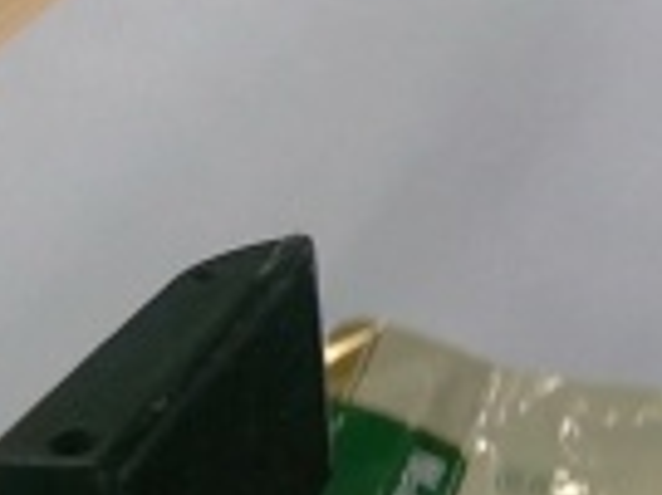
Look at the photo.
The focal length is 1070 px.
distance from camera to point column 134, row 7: 46 centimetres
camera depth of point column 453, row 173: 35 centimetres
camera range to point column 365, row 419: 29 centimetres
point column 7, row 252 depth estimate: 39 centimetres
